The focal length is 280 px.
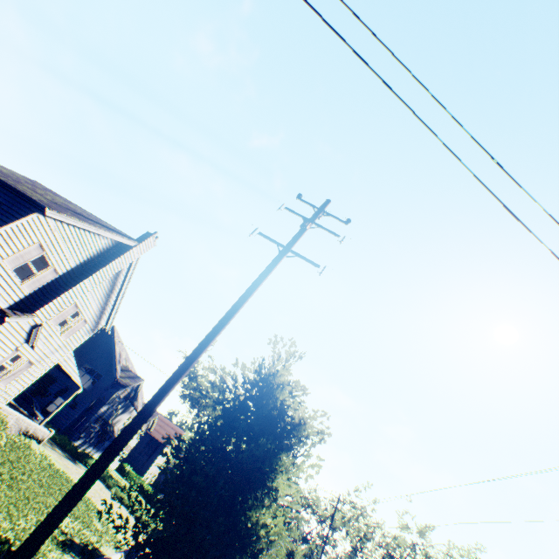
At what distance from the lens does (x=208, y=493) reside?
5414 millimetres

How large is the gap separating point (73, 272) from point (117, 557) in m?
13.5

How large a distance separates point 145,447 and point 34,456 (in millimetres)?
40871

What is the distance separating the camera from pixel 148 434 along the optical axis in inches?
2094

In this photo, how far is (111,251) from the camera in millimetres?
17750

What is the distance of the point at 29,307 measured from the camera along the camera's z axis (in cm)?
1459

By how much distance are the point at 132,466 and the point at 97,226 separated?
5219cm

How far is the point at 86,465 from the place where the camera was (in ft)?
90.0

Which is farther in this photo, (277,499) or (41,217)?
(41,217)

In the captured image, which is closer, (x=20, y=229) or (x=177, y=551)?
(x=177, y=551)

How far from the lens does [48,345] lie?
1697 cm

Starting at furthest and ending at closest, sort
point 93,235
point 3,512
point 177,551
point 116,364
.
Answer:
1. point 116,364
2. point 93,235
3. point 3,512
4. point 177,551

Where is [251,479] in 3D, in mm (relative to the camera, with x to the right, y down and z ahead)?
(-538, 3902, 5465)

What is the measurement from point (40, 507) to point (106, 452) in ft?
47.1

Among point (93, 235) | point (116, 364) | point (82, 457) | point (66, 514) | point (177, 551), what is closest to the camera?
point (66, 514)

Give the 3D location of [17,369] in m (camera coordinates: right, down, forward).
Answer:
(-14.86, 5.12, 15.83)

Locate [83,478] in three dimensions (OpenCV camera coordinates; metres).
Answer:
(-2.71, 2.74, 3.86)

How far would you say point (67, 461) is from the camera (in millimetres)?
22156

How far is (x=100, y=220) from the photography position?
64.4ft

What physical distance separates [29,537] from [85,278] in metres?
15.7

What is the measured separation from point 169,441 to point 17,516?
916 centimetres

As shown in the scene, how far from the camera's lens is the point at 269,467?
18.7 feet

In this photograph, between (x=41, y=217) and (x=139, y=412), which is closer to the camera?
(x=139, y=412)
